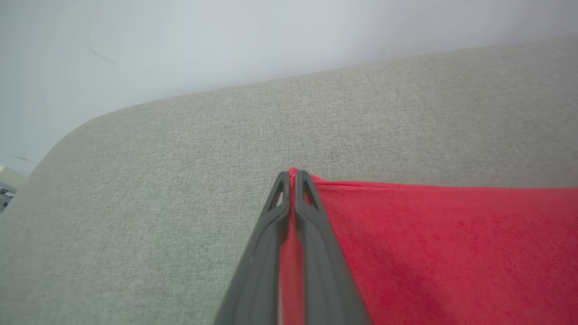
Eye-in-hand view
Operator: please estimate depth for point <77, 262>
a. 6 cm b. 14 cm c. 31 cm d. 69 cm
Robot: b
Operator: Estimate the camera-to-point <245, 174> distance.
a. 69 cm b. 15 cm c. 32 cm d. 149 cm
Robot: b
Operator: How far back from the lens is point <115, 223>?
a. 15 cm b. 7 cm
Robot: a
